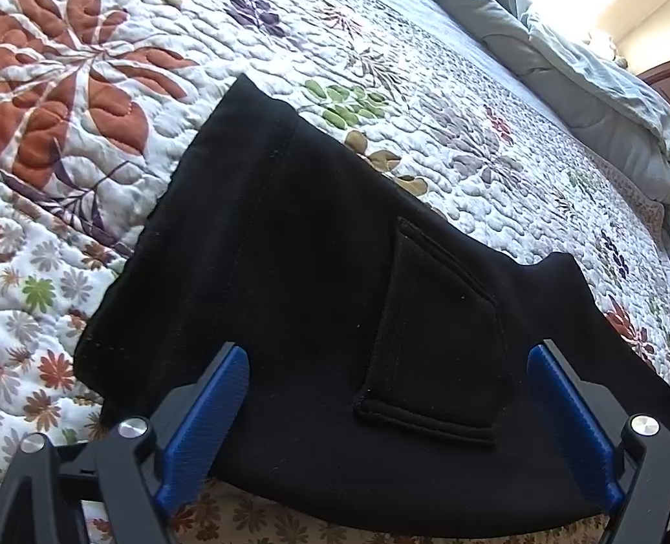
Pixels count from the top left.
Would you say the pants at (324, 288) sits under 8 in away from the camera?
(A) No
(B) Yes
B
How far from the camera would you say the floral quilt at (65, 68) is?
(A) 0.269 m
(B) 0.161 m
B
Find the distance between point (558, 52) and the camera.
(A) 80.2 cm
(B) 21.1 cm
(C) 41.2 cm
A
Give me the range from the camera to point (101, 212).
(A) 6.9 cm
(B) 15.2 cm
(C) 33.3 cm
B
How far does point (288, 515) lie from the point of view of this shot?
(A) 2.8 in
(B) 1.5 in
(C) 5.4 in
C
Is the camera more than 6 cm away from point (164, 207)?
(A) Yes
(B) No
A
